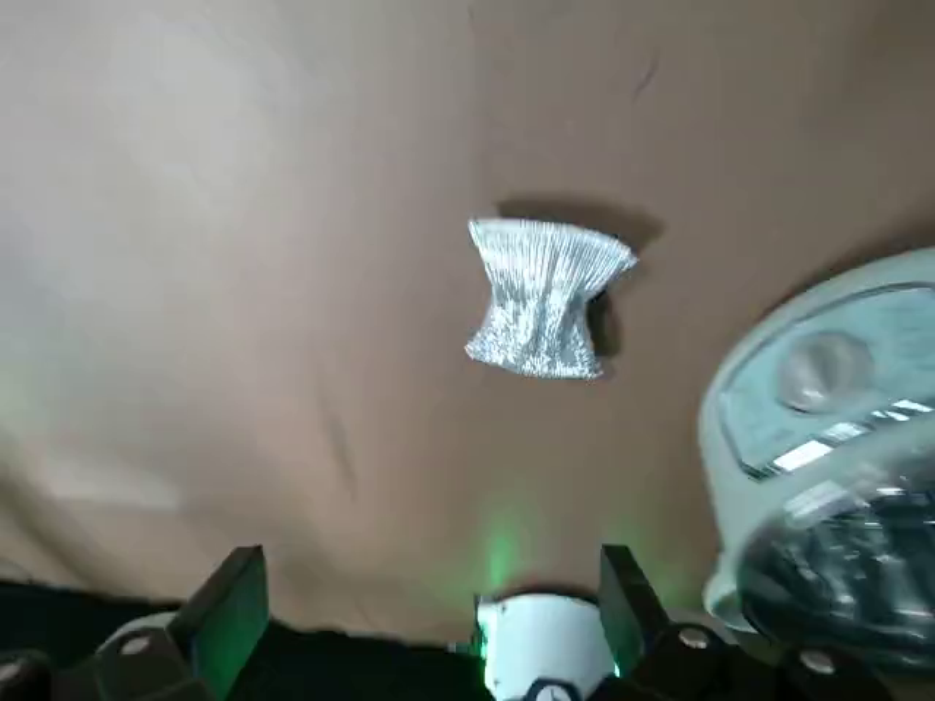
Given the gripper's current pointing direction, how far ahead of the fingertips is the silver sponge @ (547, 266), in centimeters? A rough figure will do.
Roughly 18 cm.

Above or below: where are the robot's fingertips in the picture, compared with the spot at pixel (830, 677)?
Above.

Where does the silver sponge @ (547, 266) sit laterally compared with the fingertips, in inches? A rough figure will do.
Right: 2 in.

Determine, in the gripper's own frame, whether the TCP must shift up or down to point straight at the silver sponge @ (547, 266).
Up.

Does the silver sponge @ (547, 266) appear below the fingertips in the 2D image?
No.

